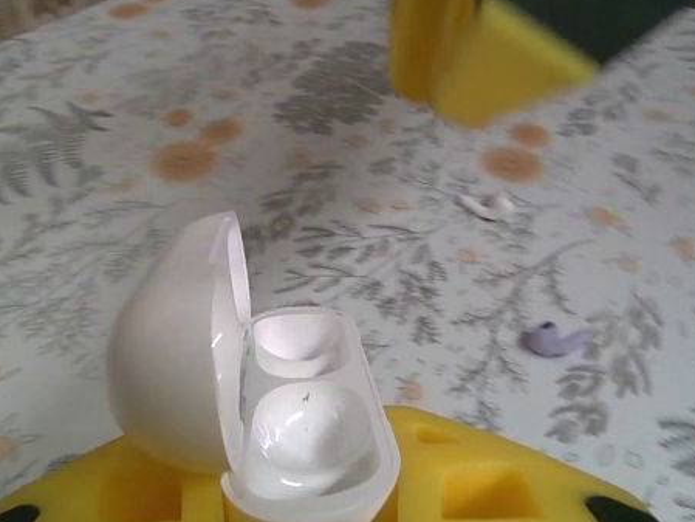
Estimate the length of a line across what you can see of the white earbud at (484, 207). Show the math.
Physical size ~ 3.0 cm
Endpoints: (463, 207), (514, 207)
Size in pixels = 514 - 463 = 51 px
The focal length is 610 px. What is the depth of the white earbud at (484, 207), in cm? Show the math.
Distance from the camera = focal length * physical size / size in pixels = 610 * 3.0 / 51 = 35.9 cm
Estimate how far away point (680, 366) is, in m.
0.284
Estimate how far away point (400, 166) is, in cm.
40.3
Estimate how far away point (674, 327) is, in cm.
30.1
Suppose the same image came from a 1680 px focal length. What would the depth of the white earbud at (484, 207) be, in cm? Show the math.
Distance from the camera = focal length * physical size / size in pixels = 1680 * 3.0 / 51 = 98.8 cm
